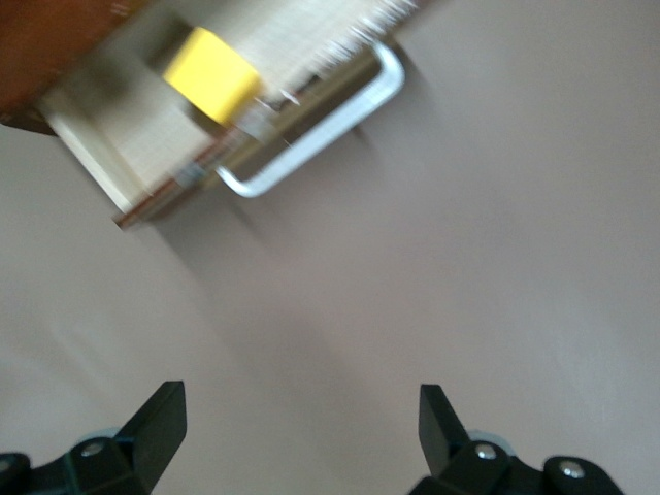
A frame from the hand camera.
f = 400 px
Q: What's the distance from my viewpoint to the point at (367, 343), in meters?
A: 0.498 m
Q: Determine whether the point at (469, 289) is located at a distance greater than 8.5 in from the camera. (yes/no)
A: yes
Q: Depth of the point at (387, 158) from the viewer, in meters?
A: 0.468 m
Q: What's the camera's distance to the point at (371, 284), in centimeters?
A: 48.8 cm
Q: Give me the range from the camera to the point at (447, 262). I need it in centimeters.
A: 48.2 cm
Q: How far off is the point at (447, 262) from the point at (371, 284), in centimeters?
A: 9.5 cm
